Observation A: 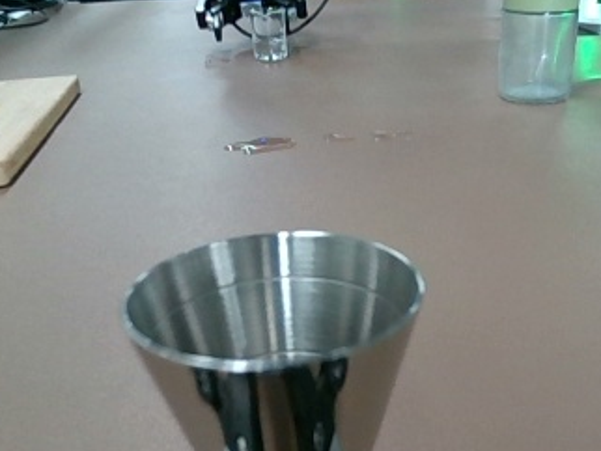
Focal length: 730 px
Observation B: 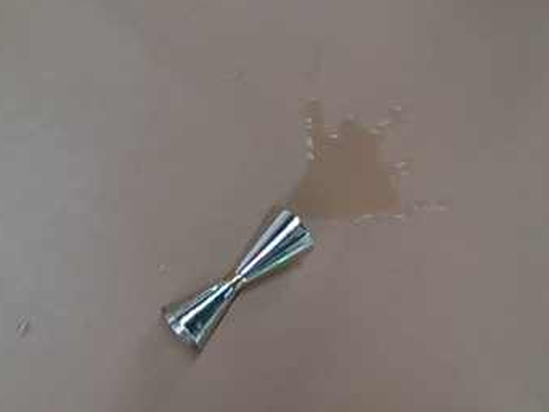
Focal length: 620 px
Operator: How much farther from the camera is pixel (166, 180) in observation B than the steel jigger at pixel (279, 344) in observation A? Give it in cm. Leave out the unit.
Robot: 34.7
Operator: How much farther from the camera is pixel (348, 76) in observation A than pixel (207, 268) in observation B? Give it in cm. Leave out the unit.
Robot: 37.3
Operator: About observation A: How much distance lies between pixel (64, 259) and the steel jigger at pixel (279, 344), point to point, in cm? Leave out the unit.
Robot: 31.2
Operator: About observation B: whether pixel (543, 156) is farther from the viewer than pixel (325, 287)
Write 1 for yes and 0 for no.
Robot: 1
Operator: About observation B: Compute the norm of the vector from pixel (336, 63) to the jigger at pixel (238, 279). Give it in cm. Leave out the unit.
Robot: 21.8
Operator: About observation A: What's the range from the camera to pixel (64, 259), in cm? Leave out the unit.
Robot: 41.5
